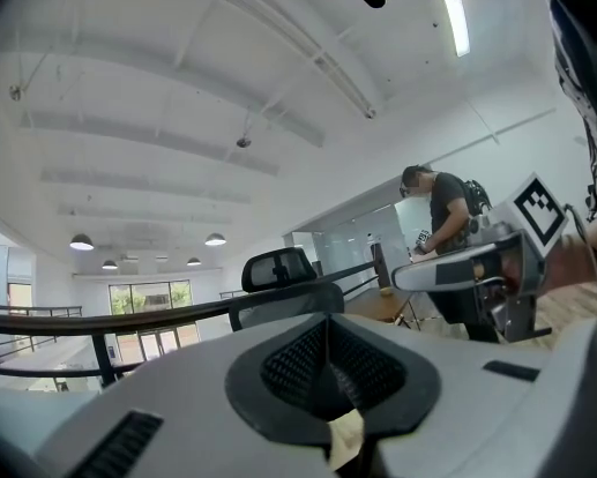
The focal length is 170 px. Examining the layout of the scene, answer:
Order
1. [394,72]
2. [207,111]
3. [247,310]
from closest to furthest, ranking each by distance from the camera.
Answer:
1. [247,310]
2. [394,72]
3. [207,111]

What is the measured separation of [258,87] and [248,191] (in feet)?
9.607

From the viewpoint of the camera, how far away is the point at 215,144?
2946mm

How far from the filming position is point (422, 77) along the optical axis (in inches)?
64.47

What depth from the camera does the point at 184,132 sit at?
97.23 inches

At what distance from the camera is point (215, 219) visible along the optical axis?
209.87 inches

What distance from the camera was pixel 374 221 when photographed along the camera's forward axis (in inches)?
170.75

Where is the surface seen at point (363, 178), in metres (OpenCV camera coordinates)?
(1.075, -1.022, 2.675)

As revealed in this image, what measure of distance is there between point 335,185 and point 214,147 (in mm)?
2504

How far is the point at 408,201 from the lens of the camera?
3.731 m

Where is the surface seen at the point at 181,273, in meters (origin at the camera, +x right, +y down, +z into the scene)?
(-4.241, 1.274, 5.837)

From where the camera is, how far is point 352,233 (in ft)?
15.812

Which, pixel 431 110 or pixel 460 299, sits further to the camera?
pixel 431 110

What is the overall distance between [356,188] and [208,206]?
3.967m

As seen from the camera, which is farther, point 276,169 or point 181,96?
point 276,169

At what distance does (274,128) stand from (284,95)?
0.640 m

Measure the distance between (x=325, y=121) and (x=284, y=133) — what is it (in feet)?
2.598

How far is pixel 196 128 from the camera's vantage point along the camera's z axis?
2.483m

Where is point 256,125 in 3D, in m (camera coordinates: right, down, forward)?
(-0.781, -1.973, 2.689)

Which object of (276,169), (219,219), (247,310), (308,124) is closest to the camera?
(247,310)

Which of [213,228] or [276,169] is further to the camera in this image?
[213,228]

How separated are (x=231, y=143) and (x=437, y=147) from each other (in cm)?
352.5

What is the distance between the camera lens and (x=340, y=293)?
0.715m
